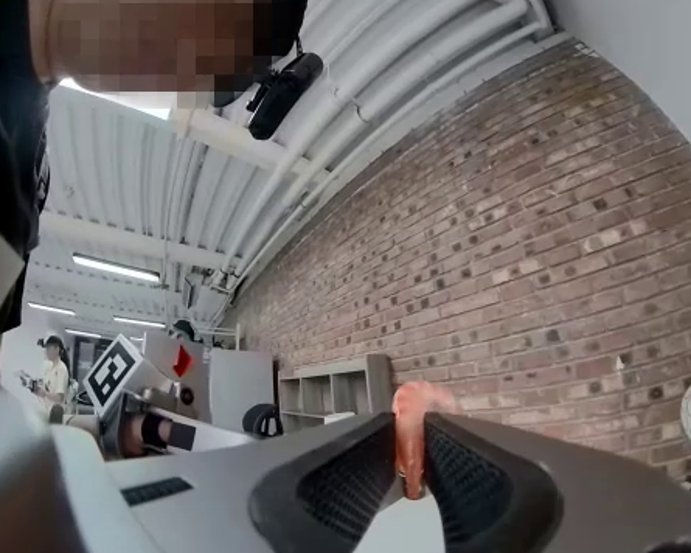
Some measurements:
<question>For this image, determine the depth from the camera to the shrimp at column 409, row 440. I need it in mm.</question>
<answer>93 millimeters</answer>
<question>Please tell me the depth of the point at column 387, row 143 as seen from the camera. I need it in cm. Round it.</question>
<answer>142 centimeters</answer>
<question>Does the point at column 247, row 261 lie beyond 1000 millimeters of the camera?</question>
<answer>yes</answer>
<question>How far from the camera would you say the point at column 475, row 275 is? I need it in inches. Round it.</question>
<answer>30 inches</answer>
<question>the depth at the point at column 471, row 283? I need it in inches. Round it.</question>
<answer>30 inches</answer>
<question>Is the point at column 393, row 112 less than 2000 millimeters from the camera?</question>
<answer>yes</answer>
